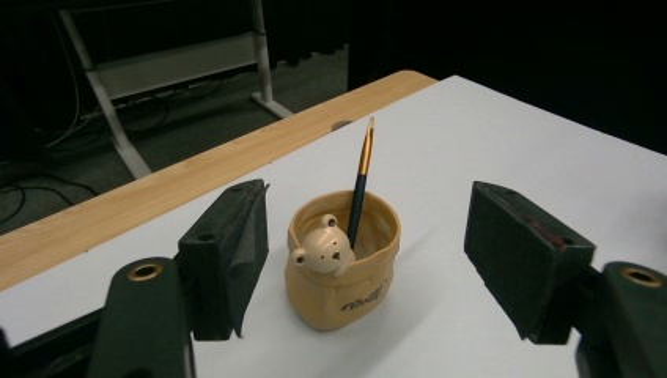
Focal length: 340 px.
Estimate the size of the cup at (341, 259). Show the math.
True size ≈ 10.2 cm
Endpoints: (336, 329), (347, 191)
Size in pixels = √((347 - 336)² + (329 - 191)²) = 138 px
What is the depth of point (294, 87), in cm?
206.4
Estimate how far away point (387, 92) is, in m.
0.592
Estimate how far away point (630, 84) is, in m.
0.605
